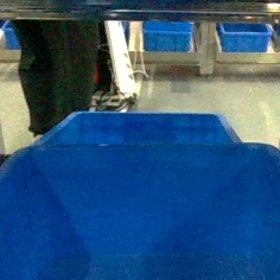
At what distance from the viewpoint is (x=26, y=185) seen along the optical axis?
58.1 centimetres

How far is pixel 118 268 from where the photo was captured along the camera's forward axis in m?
0.628

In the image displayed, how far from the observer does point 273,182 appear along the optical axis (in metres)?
0.566

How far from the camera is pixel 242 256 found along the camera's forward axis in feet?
2.096

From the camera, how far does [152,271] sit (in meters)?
0.620

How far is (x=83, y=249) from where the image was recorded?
65.7 centimetres

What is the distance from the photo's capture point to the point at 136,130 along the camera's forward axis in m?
1.069

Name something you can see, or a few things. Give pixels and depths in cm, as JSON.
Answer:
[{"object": "deep royal-blue crate", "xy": [94, 249], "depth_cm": 65.8}]
